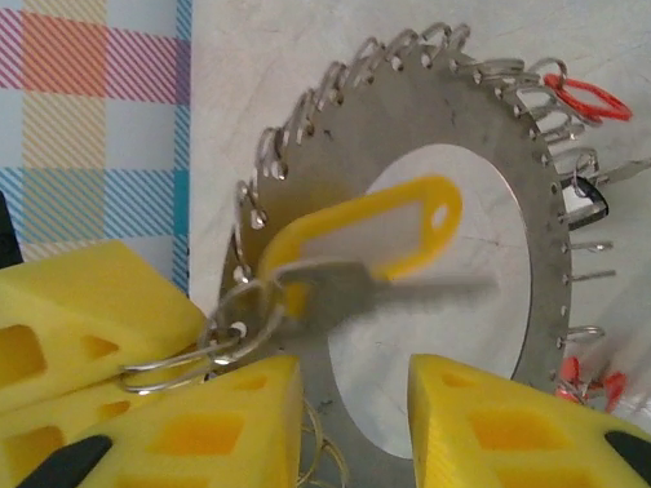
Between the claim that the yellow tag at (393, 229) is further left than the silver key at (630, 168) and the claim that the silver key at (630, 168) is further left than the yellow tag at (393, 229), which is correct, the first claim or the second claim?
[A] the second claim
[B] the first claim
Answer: [B]
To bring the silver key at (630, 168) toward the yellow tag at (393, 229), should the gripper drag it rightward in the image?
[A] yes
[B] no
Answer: [B]
